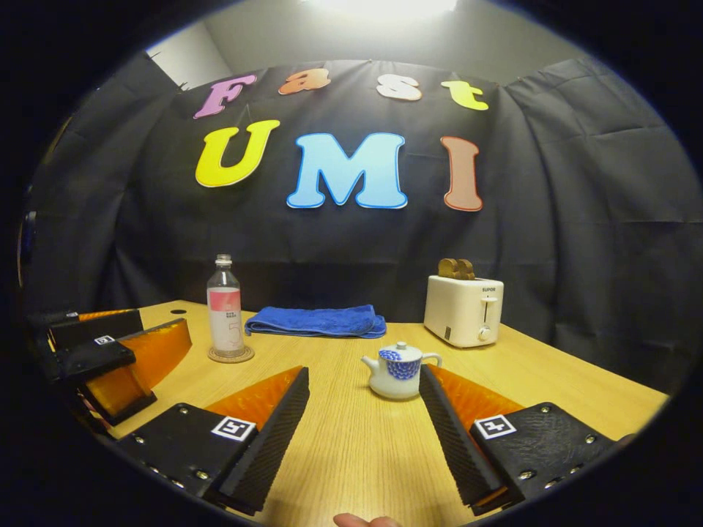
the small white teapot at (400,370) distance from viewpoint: 27 cm.
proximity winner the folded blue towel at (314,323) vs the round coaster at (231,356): The round coaster.
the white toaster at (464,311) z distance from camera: 43 cm.
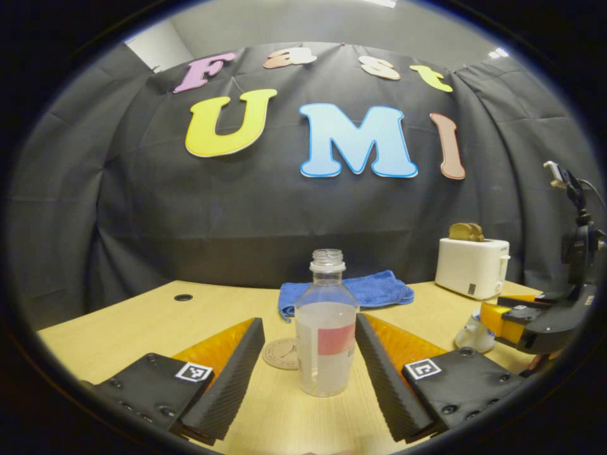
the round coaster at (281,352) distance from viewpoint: 28 cm.
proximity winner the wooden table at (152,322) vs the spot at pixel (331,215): The wooden table at (152,322).
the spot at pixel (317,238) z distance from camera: 59 cm.
